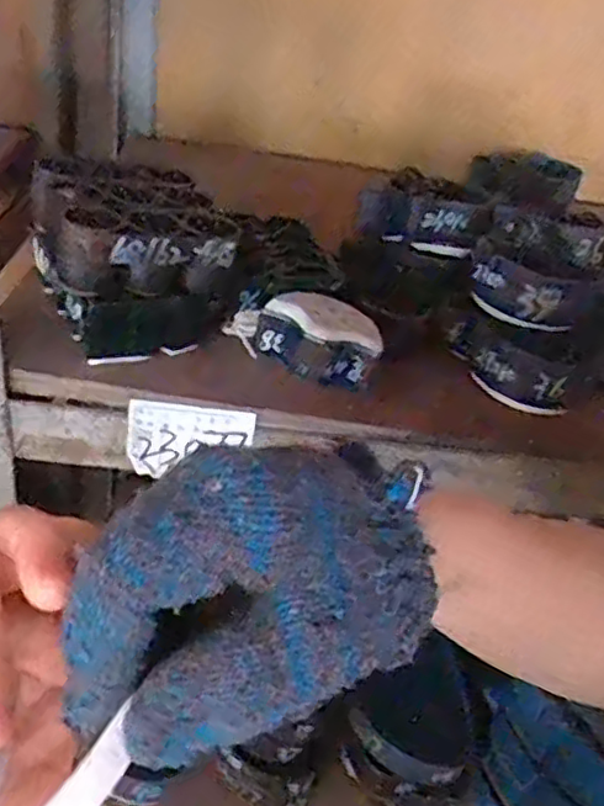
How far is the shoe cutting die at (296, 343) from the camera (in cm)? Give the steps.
Opposite edges: (233, 314), (371, 373)
True size ≈ 9.0 cm
Apparent size = √((371 - 233)² + (373 - 314)²) = 150 px
Focal length ≈ 750 px
Distance = focal length · true size / apparent size = 750 · 9.0 / 150 = 45.0 cm
